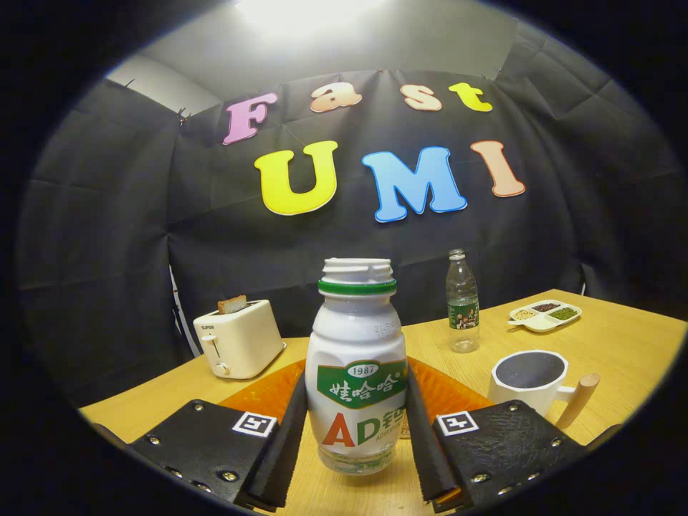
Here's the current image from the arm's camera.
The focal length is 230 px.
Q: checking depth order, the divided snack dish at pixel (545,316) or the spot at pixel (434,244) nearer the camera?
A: The nearer one is the divided snack dish at pixel (545,316).
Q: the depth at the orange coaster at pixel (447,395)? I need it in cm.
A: It's roughly 8.2 cm from the lens.
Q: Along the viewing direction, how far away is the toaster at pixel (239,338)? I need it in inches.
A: The depth is 15.6 in.
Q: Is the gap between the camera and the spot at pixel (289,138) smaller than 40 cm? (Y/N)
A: N
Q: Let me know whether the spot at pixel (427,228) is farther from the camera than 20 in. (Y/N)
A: Y
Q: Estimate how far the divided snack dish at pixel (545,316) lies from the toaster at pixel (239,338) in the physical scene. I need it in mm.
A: Around 680 mm.
